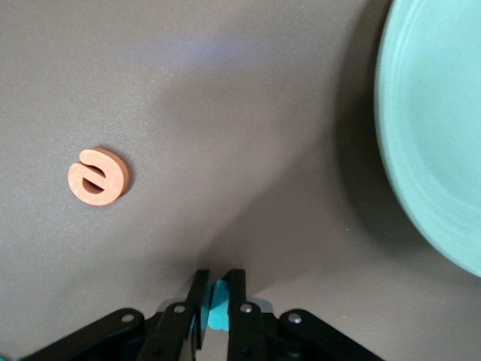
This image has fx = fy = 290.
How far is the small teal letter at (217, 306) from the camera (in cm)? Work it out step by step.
Actual size ≈ 2.8 cm
Endpoints: (217, 330), (219, 279)
Size in the image = sqrt((219 - 217)^2 + (330 - 279)^2) = 51 px
Distance = focal length * actual size / size in the image = 290 * 2.8 / 51 = 15.9 cm
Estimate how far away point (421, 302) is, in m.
0.169
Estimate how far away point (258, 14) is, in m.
0.131
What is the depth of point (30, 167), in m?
0.139
